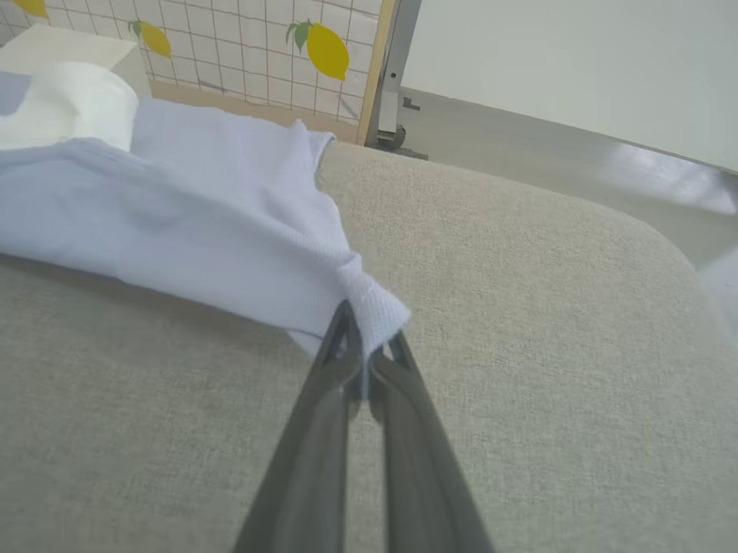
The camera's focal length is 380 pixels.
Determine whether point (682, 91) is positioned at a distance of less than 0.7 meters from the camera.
No

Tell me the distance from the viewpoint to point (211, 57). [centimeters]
About 72.4 centimeters from the camera.

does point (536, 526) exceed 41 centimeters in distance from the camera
No

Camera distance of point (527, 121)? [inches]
Depth: 38.6 inches.

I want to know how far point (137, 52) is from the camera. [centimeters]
That's 71.8 centimeters.

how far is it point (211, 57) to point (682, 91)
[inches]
Roughly 40.4 inches.

